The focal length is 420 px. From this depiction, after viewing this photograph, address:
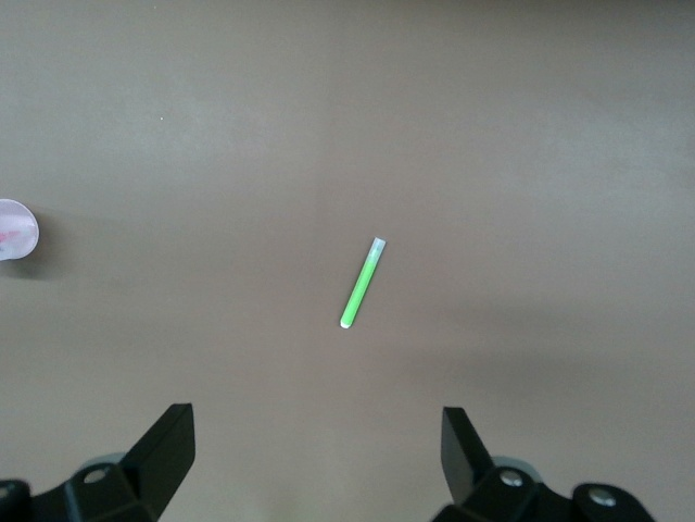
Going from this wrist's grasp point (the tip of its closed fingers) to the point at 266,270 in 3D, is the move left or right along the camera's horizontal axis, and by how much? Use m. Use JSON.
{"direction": "left", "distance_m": 0.105}

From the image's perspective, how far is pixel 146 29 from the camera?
0.54 metres

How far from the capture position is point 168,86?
545 mm

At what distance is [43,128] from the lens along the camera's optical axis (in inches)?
21.81

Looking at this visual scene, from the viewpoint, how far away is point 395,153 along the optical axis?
0.56 m

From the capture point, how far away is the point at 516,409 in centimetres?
61.2

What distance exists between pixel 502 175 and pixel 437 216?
102 millimetres

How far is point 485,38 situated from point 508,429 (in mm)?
543

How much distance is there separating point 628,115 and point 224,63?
0.53 m

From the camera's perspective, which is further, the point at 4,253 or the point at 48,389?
the point at 48,389

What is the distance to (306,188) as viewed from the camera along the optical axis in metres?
0.56

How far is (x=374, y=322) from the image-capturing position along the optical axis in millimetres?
593

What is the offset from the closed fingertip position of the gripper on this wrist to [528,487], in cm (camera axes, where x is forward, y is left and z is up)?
(-6.3, -5.4, 0.5)

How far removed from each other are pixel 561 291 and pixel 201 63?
1.887ft

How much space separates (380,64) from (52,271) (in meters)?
0.53

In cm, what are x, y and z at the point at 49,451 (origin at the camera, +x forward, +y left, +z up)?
(62.5, 45.2, -28.4)

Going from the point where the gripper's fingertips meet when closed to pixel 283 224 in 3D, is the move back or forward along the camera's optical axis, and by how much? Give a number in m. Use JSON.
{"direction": "forward", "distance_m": 0.408}

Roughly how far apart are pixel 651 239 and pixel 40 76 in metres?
0.85

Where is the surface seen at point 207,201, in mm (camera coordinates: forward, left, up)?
(568, 193, 82)

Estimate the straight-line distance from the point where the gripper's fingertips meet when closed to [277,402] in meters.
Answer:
0.48

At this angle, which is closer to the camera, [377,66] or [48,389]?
[377,66]

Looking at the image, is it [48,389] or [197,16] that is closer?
[197,16]

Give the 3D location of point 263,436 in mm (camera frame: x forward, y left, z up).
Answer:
(621, 129, -258)

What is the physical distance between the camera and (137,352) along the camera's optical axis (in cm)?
60.1

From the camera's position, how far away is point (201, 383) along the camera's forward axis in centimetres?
60.8
